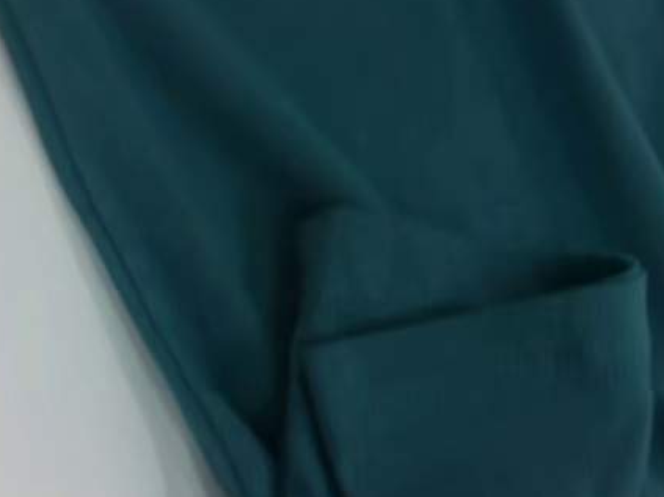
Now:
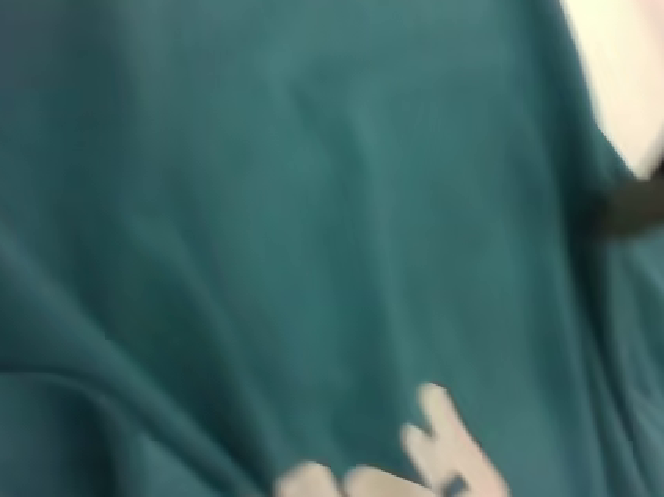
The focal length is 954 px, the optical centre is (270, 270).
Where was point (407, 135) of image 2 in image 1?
out of view
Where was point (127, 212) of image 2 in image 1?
out of view
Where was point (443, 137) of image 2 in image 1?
out of view
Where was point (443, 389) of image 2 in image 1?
out of view
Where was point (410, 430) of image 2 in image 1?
out of view
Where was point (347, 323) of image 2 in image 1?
out of view
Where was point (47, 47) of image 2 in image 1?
[652, 9]
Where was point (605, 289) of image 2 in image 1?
out of view
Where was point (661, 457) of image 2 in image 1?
out of view
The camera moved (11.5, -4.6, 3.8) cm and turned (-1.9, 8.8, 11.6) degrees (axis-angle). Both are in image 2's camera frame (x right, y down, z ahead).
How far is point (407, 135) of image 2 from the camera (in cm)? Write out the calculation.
In image 1: out of view, so can't triangulate
Depth: about 35.0 cm
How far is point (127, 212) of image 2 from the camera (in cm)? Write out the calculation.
In image 1: out of view, so can't triangulate
Depth: about 26.7 cm
